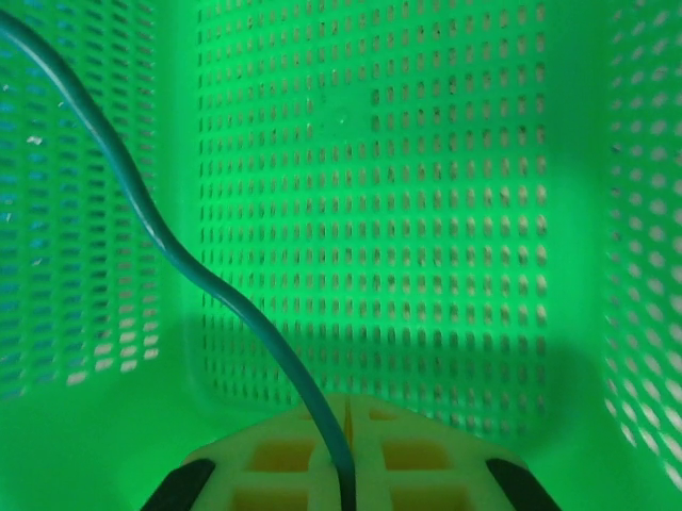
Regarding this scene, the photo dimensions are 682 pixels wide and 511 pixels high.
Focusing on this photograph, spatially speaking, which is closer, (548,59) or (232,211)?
(548,59)

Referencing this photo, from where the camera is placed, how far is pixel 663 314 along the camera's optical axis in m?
0.11

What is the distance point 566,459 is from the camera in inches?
6.02

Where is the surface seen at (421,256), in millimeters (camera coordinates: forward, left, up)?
(180, -34, 2)

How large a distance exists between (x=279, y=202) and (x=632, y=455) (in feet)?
0.54

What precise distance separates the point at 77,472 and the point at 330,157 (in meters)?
0.17

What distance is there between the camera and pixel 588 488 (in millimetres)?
135

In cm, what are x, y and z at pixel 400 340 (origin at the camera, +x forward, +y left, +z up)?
(18.3, -2.5, -3.5)

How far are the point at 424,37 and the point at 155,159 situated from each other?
0.472 feet

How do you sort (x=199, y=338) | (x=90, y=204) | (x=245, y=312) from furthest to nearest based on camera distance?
(x=199, y=338)
(x=90, y=204)
(x=245, y=312)

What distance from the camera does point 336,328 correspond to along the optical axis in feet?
0.65

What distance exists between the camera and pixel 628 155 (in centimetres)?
12.7

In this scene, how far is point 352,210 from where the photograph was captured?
19.0 centimetres

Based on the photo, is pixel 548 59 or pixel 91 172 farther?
pixel 91 172

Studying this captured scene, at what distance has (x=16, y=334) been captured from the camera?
0.17 m

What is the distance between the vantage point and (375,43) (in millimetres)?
184

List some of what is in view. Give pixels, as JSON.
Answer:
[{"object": "teal cable", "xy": [160, 240]}]
